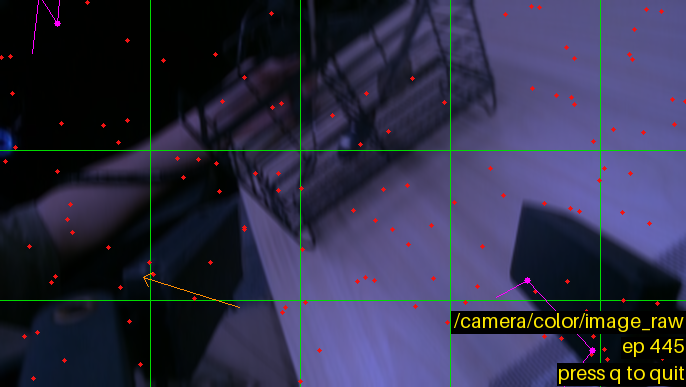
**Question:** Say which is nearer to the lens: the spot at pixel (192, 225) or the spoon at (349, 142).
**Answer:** The spot at pixel (192, 225)

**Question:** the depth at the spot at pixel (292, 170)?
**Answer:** 33.3 cm

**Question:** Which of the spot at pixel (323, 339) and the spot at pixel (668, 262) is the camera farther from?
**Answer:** The spot at pixel (323, 339)

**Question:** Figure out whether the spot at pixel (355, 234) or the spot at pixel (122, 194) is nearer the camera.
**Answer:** The spot at pixel (355, 234)

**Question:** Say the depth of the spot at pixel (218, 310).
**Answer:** 8.3 cm

